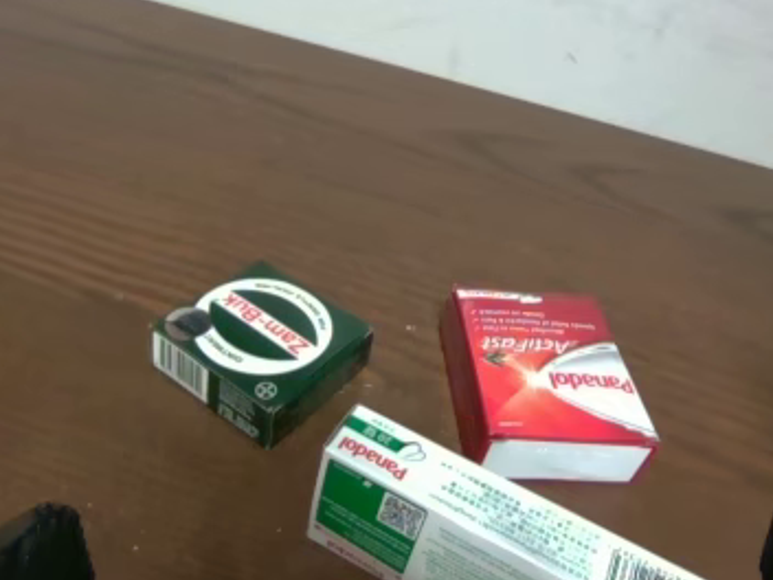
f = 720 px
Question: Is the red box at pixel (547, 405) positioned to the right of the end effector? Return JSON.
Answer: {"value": true}

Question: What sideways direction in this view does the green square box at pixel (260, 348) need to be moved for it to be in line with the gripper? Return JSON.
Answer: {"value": "right"}

